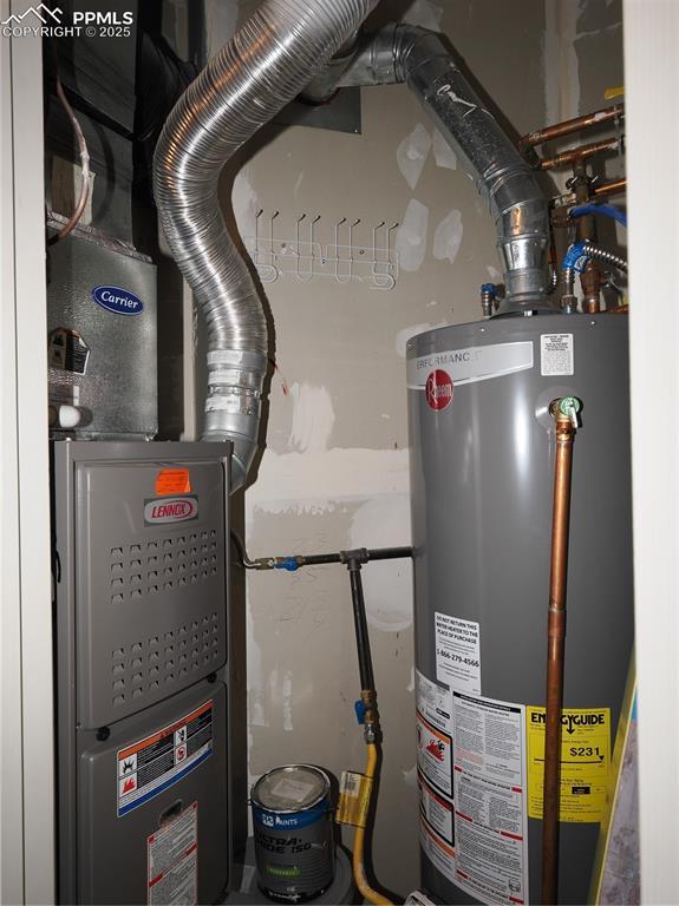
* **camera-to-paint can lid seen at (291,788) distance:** 1.42 m
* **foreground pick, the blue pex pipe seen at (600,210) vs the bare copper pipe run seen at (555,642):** the bare copper pipe run
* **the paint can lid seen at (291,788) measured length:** 0.17 m
